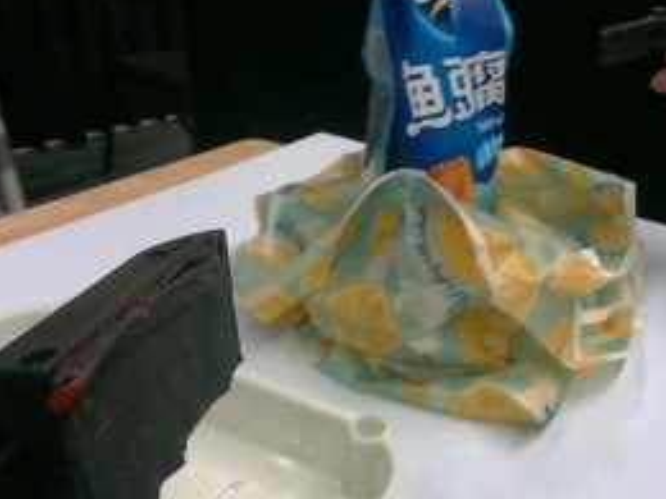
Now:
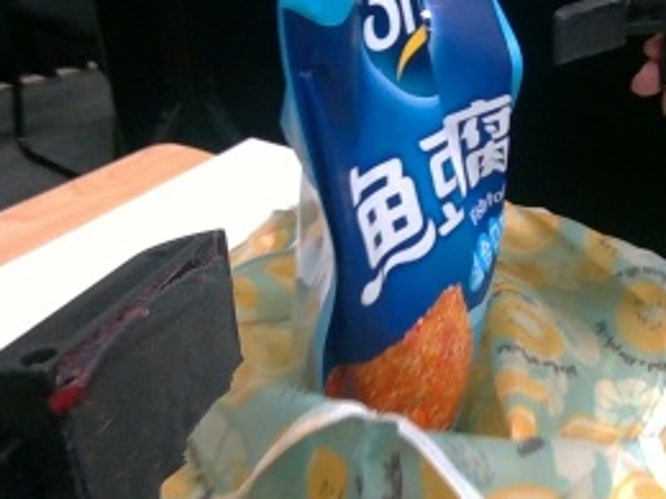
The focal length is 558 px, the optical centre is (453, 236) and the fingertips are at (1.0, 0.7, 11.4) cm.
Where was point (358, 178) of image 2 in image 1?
[407, 67]
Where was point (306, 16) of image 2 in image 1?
out of view
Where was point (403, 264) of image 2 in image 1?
[431, 127]
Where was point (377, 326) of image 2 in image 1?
[415, 152]
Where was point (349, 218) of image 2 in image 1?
[402, 82]
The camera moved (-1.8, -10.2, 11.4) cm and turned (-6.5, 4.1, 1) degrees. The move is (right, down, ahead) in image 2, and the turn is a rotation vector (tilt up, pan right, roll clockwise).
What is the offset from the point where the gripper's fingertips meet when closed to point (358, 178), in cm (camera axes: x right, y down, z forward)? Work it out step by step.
Match in image 1: (407, 67)
Lens distortion: small
With the camera's turn undone = (407, 67) rotated by (6.5, -4.1, -1) degrees = (360, -6)
Parallax in y = -6 − 178 = -184 px
Pixels from centre = -6 − 236 = -242 px
Depth = (focal length × move down − pixels from centre × move ahead) / parallax = (558 × (-10.2) − (-242) × 11.4) / (-184) = (-5691.6 − (-2758.8)) / (-184) = -2932.8 / (-184) = 15.9 cm
Right of the camera = (x − centre x) × depth / focal length = (358 − 453) × 15.9 / 558 = -2.7 cm
Down from the camera = (y − centre y) × depth / focal length = (178 − 236) × 15.9 / 558 = -1.7 cm
Offset = (right, down, depth) − fingertips = (-2.7, -1.7, 15.9) − (1.0, 0.7, 11.4) = (-3.7, -2.4, 4.5) cm
Between the fingers? no
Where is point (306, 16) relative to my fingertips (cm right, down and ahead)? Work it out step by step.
Match in image 1: out of view, so can't triangulate
Depth ≈ 11.8 cm
Right of the camera = (x − centre x) × depth / focal length = (306 − 453) × 11.8 / 558 = -3.1 cm
Down from the camera = (y − centre y) × depth / focal length = (16 − 236) × 11.8 / 558 = -4.7 cm
Offset = (right, down, depth) − fingertips = (-3.1, -4.7, 11.8) − (1.0, 0.7, 11.4) = (-4.1, -5.4, 0.4) cm
Between the fingers? no
